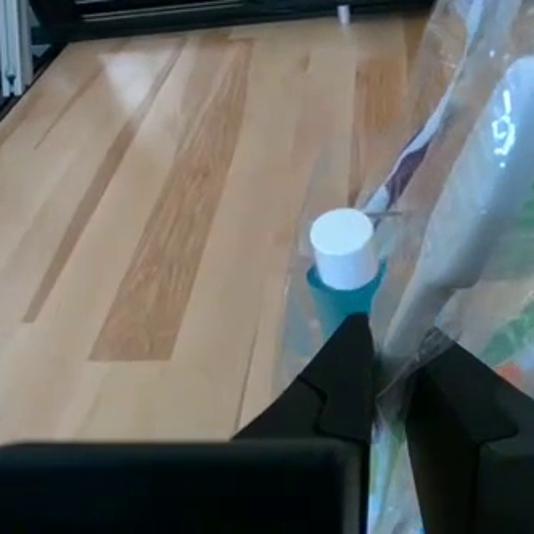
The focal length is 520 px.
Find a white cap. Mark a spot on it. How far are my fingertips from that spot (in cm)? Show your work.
Where the fingertips would meet: pixel (387, 335), depth ≈ 10.9 cm
White cap: pixel (341, 229), depth ≈ 18.2 cm
Ahead = object depth − fingertip depth = 18.2 − 10.9 = 7.3 cm
Right of the fingertips ≈ -0.9 cm
Down from the fingertips ≈ -2.4 cm
Total distance = √(ahead² + right² + down²) = √(7.3² + (-0.9)² + (-2.4)²) = 7.7 cm
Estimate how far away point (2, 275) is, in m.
0.321
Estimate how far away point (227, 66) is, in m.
0.476
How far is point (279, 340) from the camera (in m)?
0.266
